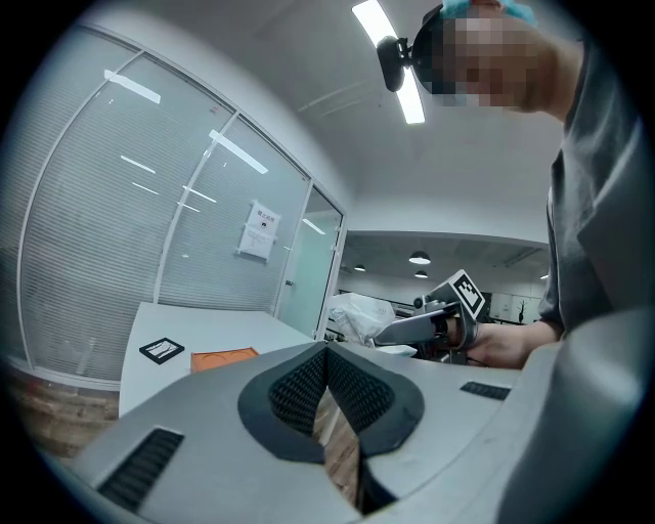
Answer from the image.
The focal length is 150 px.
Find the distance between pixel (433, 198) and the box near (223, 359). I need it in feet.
9.3 ft.

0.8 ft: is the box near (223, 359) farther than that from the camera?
Yep.

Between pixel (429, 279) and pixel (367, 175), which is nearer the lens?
Pixel (367, 175).

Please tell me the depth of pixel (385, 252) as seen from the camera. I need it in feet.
19.3 ft.

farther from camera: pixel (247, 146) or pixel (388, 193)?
Pixel (388, 193).

